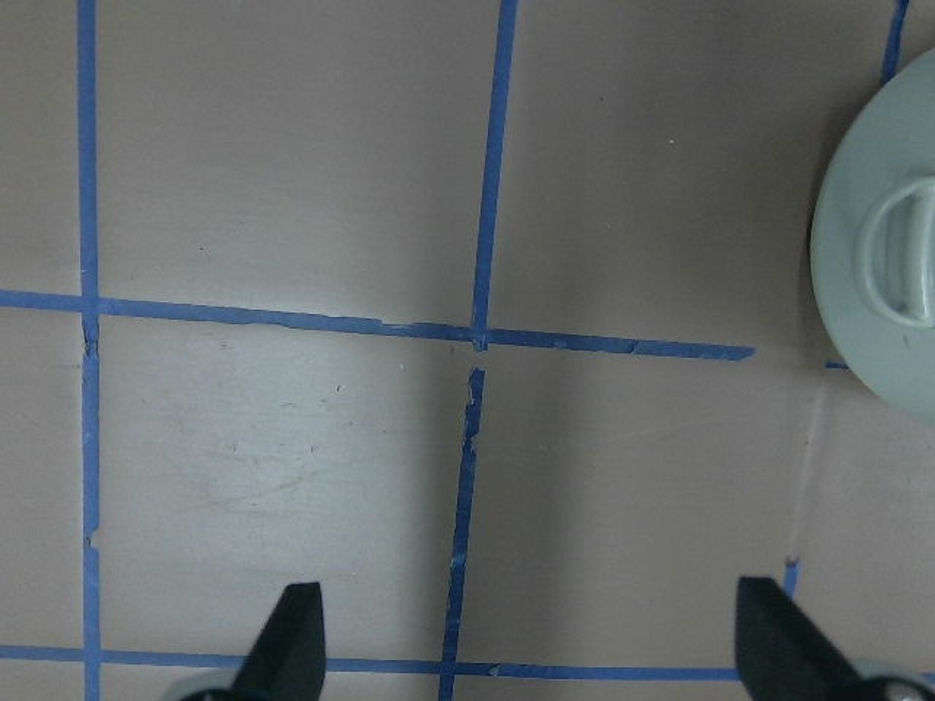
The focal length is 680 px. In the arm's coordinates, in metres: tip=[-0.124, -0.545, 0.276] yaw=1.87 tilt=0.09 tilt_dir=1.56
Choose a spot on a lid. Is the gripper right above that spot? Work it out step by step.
Lid: at (874, 212)
Spot straight below the gripper: (455, 381)
Gap right in the picture ≈ 0.194 m
Gap up in the picture ≈ 0.097 m
Picture right, in the arm's axes = (cos(yaw), sin(yaw)) = (cos(1.87), sin(1.87)) = (-0.295, 0.956)
Picture up, in the arm's axes = (-sin(yaw), cos(yaw)) = (-0.956, -0.295)
Move = gap right × picture right + gap up × picture up = 0.194 × (-0.295, 0.956) + 0.097 × (-0.956, -0.295) = (-0.150, 0.157) m
Goal = tip + move = (-0.124, -0.545) + (-0.150, 0.157) = (-0.274, -0.388) m
Length of the move = √((-0.150)² + 0.157²) = 0.217 m
Lined up (within 0.02 m)? 0.217 ≥ 0.02, so no
